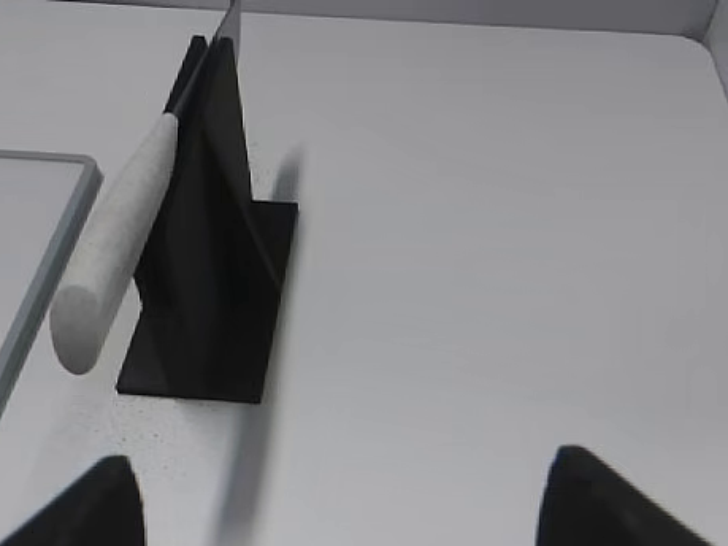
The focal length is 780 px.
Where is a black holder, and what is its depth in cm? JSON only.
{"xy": [216, 254], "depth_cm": 40.7}
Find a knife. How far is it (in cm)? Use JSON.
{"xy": [121, 238], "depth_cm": 28.6}
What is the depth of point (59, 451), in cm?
40.0
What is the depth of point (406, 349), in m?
0.44
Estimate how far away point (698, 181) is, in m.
0.53
